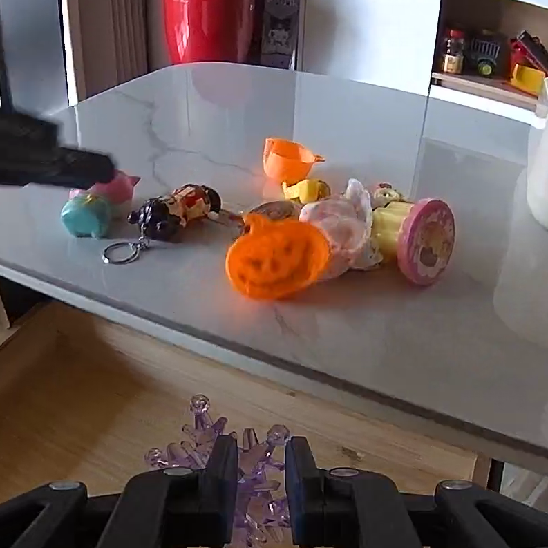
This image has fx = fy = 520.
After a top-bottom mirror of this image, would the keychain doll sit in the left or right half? Left
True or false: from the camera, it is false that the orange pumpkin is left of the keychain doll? True
